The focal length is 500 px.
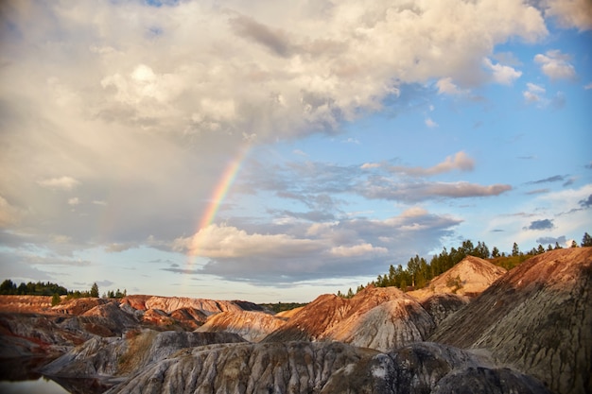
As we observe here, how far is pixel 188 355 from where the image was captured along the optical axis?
2697 inches

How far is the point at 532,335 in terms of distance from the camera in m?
61.3

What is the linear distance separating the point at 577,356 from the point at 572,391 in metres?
4.76

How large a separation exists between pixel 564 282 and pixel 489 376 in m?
28.4

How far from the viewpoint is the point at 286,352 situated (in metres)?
67.9

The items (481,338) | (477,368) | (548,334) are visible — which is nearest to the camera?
(477,368)

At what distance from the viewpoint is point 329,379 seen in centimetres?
5906

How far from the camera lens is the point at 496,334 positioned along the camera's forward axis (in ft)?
231

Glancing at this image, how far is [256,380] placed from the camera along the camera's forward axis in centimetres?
6388

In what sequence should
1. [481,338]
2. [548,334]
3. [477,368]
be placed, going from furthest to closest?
[481,338], [548,334], [477,368]

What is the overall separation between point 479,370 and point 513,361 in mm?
15043

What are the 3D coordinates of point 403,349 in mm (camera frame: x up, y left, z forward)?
(-17828, -12568, 57969)

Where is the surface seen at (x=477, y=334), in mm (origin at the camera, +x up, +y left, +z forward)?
(-22141, -29242, 79938)

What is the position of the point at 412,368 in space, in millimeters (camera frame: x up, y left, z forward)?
(-19034, -12916, 54750)

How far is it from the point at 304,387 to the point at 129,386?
22.6 meters

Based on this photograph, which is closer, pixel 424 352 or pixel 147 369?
pixel 424 352

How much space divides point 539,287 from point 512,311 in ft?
17.6

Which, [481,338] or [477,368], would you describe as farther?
[481,338]

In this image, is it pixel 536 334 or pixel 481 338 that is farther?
pixel 481 338

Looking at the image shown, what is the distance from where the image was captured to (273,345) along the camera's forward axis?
69.7 meters

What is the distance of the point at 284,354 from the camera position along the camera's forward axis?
67438mm

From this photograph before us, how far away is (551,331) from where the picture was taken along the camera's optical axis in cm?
5953

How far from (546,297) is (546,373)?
17.5 metres
